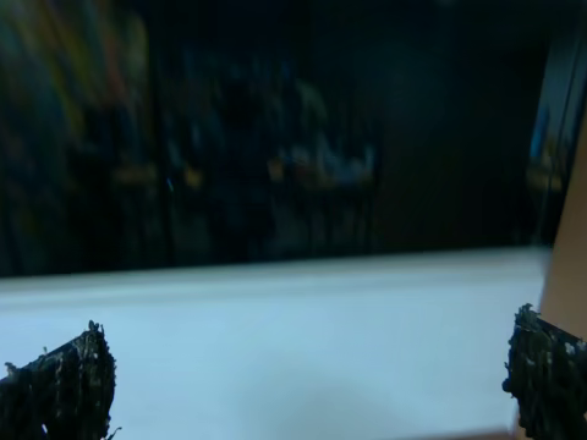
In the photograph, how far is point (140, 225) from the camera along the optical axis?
688mm

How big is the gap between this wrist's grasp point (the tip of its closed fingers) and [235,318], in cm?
58.3

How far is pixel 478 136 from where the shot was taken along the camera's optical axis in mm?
663

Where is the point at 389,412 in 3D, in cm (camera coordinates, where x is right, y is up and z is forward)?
(18.4, -36.9, 75.4)

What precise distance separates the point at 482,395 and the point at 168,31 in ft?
2.830

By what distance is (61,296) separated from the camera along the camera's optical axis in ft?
2.007

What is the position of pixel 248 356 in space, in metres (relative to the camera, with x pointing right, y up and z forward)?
(-0.076, -0.233, 0.680)

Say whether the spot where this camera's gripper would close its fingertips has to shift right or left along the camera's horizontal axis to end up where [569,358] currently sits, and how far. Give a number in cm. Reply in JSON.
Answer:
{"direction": "right", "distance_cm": 4.9}

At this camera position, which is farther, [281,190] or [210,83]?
[281,190]

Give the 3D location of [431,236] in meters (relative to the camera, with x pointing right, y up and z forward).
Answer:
(0.255, -0.031, 0.729)

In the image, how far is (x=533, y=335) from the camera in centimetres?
8.2

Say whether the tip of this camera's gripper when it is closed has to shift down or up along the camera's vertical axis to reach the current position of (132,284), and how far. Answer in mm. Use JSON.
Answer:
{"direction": "down", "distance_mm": 66}

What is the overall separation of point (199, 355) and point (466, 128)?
58.8 cm

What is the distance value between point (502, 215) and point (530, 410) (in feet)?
2.297

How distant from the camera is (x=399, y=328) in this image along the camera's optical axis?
27.55 inches

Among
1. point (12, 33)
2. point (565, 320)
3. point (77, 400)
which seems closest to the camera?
point (77, 400)

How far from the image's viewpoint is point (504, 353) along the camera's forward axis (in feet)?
2.439

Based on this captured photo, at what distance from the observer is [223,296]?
643 millimetres

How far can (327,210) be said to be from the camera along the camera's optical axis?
714 millimetres

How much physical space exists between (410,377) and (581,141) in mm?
485

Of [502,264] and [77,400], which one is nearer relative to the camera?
[77,400]

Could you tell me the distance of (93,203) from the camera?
666 mm

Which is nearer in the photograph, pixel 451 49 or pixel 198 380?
pixel 451 49

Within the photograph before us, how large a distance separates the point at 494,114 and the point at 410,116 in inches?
5.44

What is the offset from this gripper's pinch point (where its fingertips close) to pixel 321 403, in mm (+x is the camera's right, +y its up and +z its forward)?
(49, -305, 634)

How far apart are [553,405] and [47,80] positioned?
725 millimetres

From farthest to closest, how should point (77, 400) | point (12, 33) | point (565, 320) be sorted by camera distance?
1. point (565, 320)
2. point (12, 33)
3. point (77, 400)
